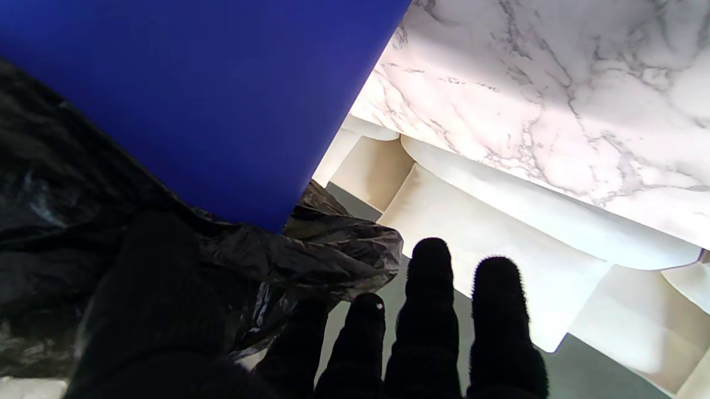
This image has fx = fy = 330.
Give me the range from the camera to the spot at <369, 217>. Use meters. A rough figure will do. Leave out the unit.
0.58
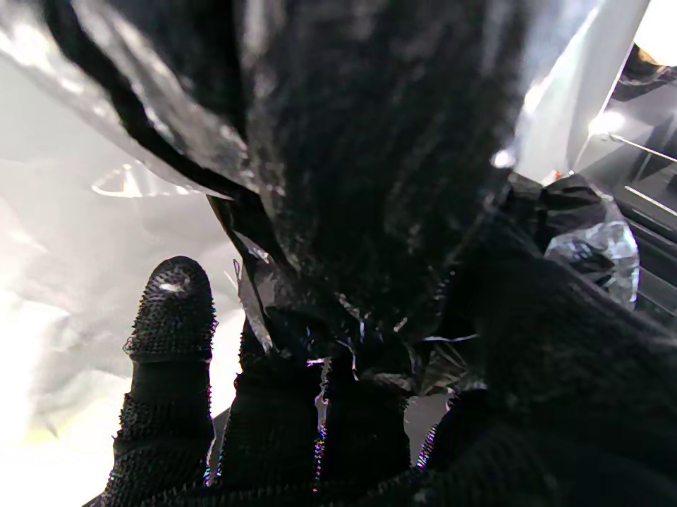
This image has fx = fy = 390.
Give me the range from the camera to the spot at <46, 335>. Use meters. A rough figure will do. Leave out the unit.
0.46
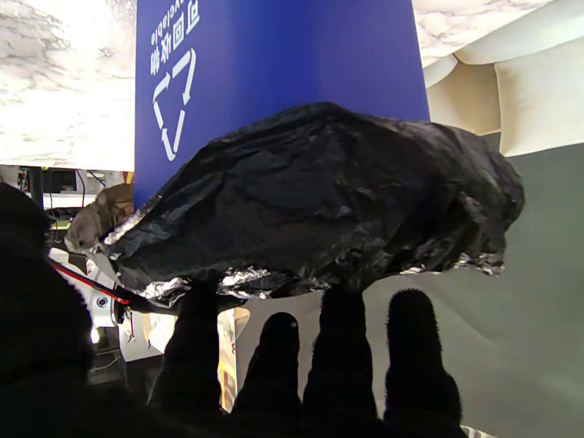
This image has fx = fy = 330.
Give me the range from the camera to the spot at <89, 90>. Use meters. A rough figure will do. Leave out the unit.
0.48
